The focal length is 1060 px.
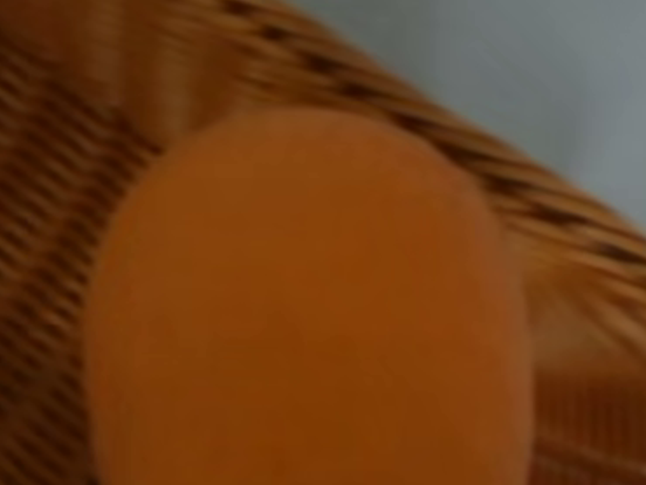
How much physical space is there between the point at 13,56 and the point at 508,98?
14.6cm

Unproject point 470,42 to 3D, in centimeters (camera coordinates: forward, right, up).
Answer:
(31.9, 4.4, 6.0)

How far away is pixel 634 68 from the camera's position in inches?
12.71

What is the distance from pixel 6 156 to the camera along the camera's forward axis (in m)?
0.299

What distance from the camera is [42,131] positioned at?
30.0 centimetres

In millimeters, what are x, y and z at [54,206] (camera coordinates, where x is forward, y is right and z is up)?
(300, -76, 10)

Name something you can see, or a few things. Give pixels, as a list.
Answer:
- orange (308, 362)

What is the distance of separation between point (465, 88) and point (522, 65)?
0.73 inches

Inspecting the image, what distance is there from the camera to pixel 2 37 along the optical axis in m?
0.299

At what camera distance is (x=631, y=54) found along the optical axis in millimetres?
323

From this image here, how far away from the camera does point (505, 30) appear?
1.049 ft

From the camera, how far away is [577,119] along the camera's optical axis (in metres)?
0.322

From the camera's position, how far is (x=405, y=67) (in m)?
0.317

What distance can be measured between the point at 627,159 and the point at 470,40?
0.059 metres
